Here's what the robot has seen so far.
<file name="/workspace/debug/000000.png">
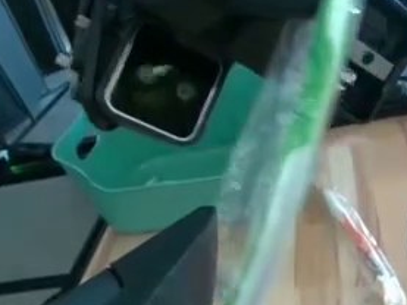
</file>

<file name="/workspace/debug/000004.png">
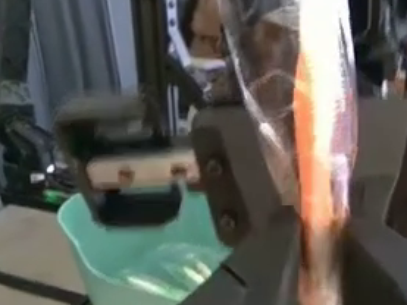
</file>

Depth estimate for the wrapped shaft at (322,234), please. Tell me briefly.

Close to 3.8 inches.

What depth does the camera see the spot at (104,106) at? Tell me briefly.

Depth: 6.8 inches.

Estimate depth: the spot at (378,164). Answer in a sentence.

That's 5.2 inches.

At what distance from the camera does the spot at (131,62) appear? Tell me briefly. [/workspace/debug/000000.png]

Maybe 8.3 inches.

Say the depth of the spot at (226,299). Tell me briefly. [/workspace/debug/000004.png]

Roughly 2.6 inches from the viewpoint.

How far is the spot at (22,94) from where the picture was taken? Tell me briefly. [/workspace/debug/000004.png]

Around 28.5 inches.

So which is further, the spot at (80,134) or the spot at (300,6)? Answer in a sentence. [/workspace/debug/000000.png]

It would be the spot at (80,134).

